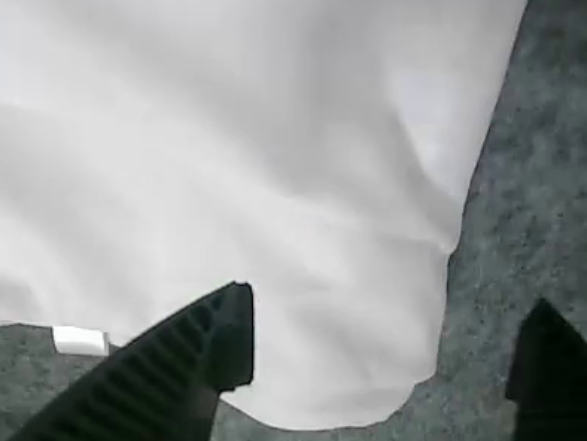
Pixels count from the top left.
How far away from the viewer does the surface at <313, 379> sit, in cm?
21.2
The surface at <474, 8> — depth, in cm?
15.0
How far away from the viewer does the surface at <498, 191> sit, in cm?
17.6
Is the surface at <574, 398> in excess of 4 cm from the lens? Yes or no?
yes
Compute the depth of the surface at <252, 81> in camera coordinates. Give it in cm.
15.9
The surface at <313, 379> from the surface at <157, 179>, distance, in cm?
8.3
